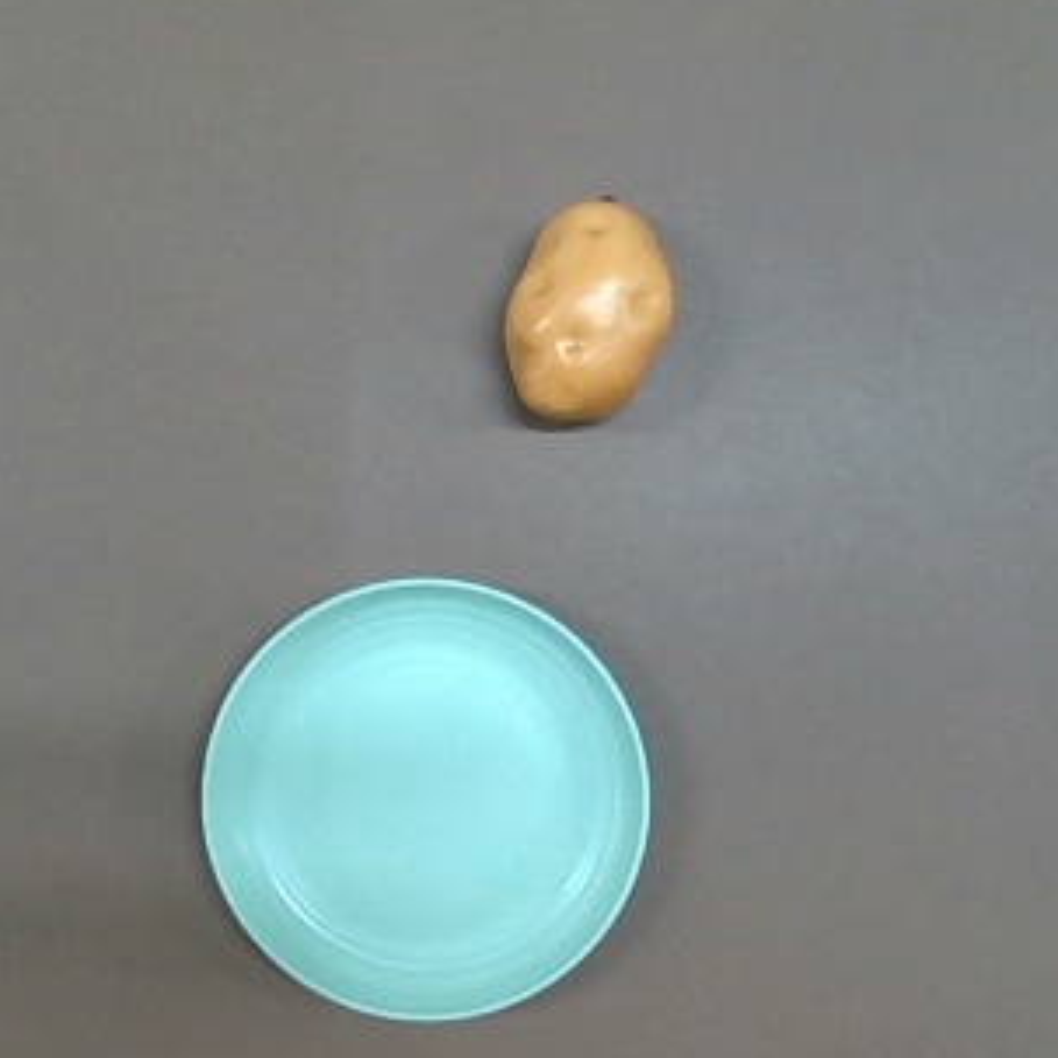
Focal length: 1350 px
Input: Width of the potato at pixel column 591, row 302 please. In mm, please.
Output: Roughly 63 mm.
